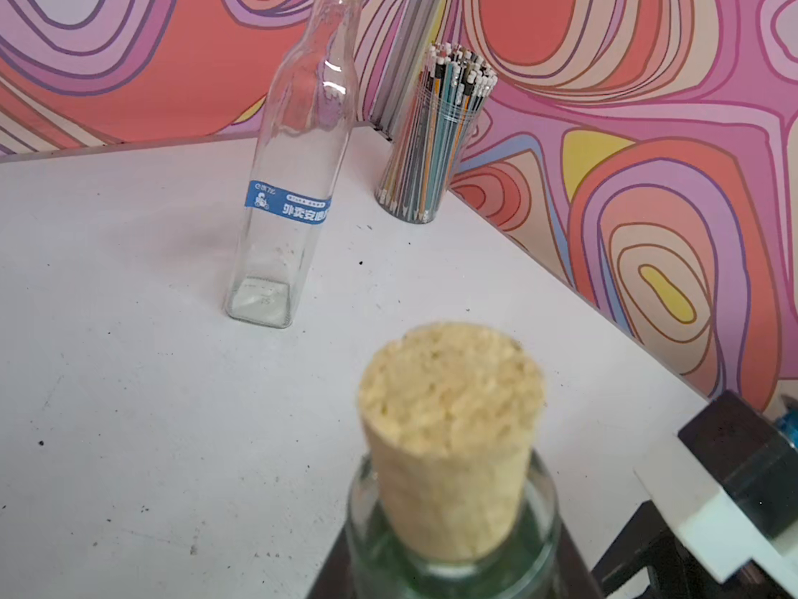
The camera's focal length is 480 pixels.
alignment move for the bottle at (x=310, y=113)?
8.3 cm to the left, 2.8 cm up
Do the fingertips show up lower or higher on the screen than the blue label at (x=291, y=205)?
Lower
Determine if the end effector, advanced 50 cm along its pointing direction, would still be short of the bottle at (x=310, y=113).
No
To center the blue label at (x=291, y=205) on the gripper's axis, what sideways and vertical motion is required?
10.4 cm to the left, 3.1 cm down
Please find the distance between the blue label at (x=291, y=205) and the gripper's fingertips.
About 26.6 cm
